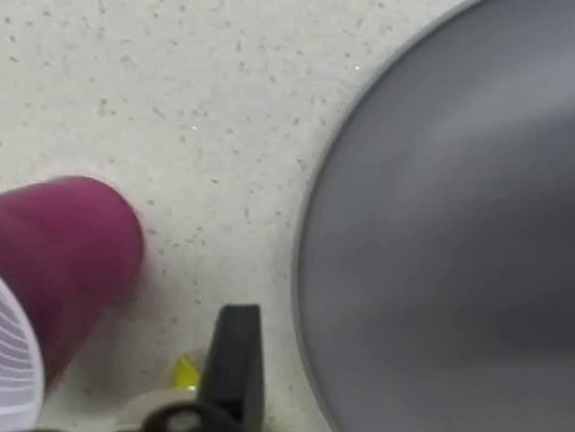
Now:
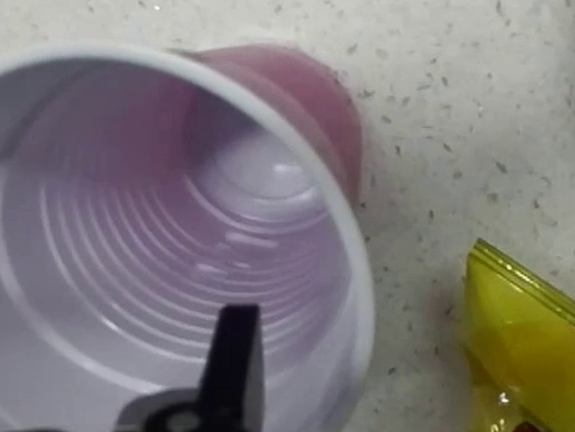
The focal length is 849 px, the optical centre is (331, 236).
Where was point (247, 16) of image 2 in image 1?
[91, 158]
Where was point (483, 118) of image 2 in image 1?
[221, 273]
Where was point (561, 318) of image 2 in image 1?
hidden
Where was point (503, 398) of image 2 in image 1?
out of view
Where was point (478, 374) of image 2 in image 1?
out of view
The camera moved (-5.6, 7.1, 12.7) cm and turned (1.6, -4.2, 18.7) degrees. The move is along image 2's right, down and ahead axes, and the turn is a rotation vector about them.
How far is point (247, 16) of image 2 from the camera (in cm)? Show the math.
In image 1: (91, 158)
Lens distortion: small
Without the rotation = (91, 158) rotated by (-1.6, 4.2, -18.7) degrees = (148, 252)
Parallax in y = 252 - 16 = 236 px
Pixels from centre = 252 - 236 = 16 px
Depth = (focal length * move down - pixels from centre * move ahead) / parallax = (849 * 7.1 - 16 * 12.7) / 236 = (6027.9 - 203.2) / 236 = 5824.7 / 236 = 24.7 cm
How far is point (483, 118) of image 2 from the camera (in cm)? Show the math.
In image 1: (221, 273)
Lens distortion: small
Without the rotation = (221, 273) rotated by (-1.6, 4.2, -18.7) degrees = (304, 319)
Parallax in y = 319 - 118 = 201 px
Pixels from centre = 319 - 236 = 83 px
Depth = (focal length * move down - pixels from centre * move ahead) / parallax = (849 * 7.1 - 83 * 12.7) / 201 = (6027.9 - 1054.1) / 201 = 4973.8 / 201 = 24.7 cm
